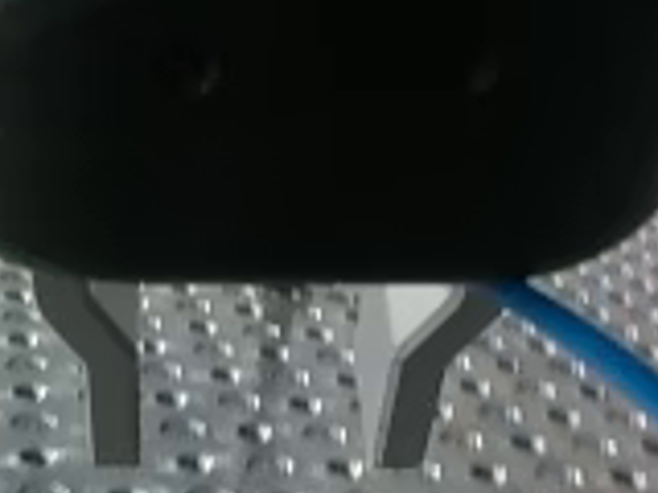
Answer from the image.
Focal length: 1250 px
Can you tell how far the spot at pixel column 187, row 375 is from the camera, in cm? 25.9 centimetres
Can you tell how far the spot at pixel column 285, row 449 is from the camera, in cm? 23.1 centimetres
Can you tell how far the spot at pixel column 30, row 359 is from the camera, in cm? 25.3 centimetres
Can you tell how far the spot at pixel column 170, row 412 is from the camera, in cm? 23.9 centimetres
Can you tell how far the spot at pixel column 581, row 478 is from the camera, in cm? 24.3 centimetres
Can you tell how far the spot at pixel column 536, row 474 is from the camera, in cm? 24.3 centimetres
